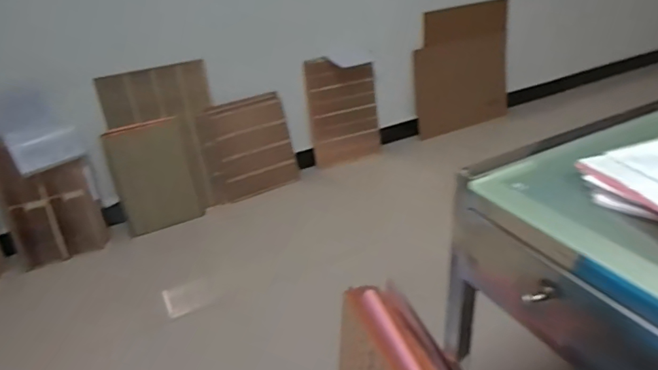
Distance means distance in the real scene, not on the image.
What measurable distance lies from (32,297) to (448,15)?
6.567 ft

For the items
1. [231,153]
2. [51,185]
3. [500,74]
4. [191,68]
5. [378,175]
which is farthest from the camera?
[500,74]

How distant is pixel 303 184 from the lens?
202.4 centimetres

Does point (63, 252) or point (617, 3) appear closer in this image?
point (63, 252)

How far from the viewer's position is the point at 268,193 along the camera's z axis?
1.978m

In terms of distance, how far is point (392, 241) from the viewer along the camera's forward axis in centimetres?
200.5

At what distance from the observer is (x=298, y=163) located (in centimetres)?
200.2

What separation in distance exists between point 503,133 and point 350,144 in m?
0.729

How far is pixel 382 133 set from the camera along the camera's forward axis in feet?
7.044

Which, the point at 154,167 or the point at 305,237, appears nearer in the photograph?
the point at 154,167

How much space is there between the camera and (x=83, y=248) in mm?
1631

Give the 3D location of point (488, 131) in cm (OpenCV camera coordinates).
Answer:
(75.7, -25.2, 222.5)

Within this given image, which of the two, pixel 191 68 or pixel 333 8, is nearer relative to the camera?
pixel 191 68

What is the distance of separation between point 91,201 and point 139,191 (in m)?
0.161

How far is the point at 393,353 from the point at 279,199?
1.418 meters

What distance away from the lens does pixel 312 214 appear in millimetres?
2034

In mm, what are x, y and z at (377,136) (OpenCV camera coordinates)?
(217, -220, 2121)

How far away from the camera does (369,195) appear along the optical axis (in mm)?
2054

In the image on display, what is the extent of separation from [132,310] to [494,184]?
5.568ft

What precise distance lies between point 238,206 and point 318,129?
469 mm

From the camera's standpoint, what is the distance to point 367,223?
80.12 inches

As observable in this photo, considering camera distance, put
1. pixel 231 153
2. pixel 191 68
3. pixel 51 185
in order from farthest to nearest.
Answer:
pixel 231 153 > pixel 191 68 > pixel 51 185

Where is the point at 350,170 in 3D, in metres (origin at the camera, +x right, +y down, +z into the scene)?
(0.093, -0.062, 2.065)
